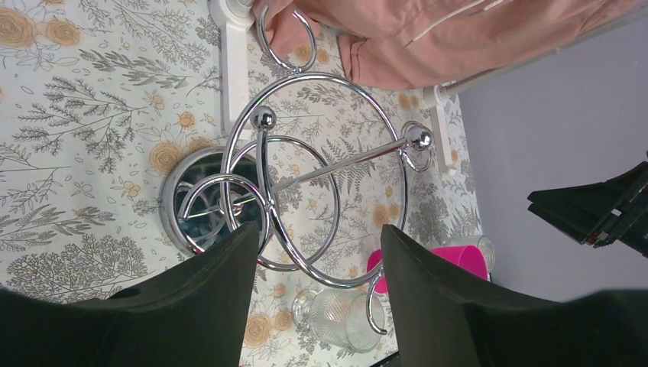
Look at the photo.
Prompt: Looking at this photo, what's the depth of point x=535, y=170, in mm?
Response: That's 796 millimetres.

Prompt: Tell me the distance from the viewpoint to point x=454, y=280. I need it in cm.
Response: Maybe 8.3 centimetres.

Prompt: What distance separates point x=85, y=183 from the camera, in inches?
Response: It's 12.9 inches away.

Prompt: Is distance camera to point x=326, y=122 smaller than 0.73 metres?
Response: Yes

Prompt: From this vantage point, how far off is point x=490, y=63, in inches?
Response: The depth is 22.8 inches.

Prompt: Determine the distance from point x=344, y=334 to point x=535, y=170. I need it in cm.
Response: Just about 68.6 centimetres.

